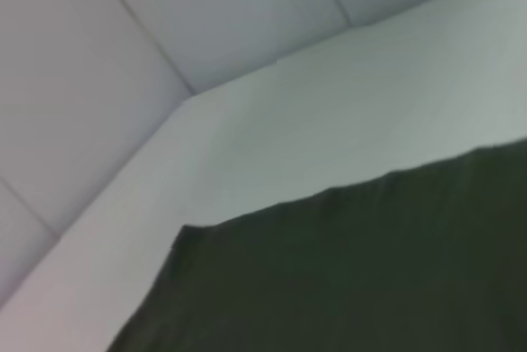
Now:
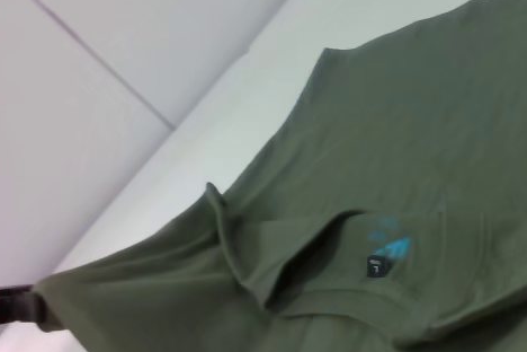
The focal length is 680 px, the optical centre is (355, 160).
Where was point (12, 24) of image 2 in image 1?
out of view
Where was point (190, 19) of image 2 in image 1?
out of view
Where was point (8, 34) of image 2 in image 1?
out of view
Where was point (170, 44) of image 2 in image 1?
out of view
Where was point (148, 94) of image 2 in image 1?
out of view
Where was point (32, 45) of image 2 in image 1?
out of view
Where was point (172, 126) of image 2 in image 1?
out of view
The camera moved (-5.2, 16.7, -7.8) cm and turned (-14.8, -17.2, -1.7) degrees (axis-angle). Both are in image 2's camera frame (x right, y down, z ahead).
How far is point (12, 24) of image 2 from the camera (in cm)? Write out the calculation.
In image 1: out of view, so can't triangulate
Estimated depth: about 89.0 cm
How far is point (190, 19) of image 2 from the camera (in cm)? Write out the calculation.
In image 1: out of view, so can't triangulate
Estimated depth: about 103.2 cm
